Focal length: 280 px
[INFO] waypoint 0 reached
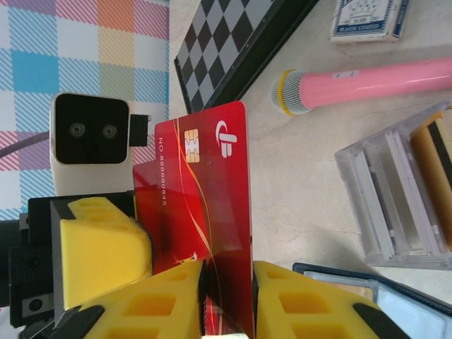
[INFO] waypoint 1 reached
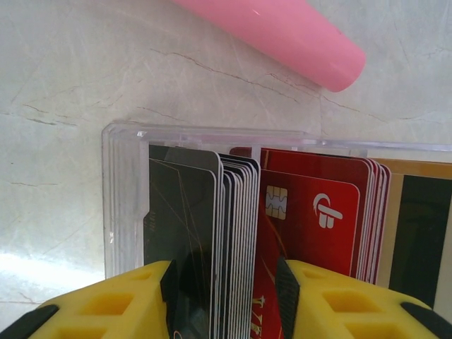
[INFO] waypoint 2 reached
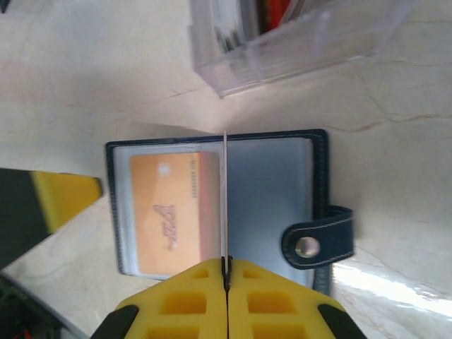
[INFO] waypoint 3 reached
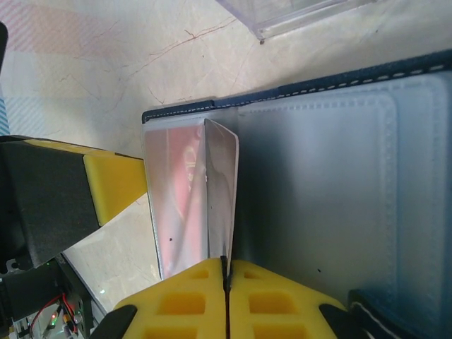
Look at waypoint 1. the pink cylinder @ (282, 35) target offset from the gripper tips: 2.2 cm right; 7.2 cm up; 5.4 cm forward.
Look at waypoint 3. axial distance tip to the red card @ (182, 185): 5.0 cm.
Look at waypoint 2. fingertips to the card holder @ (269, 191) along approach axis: 6.8 cm.
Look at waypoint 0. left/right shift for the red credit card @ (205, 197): 0.7 cm left.
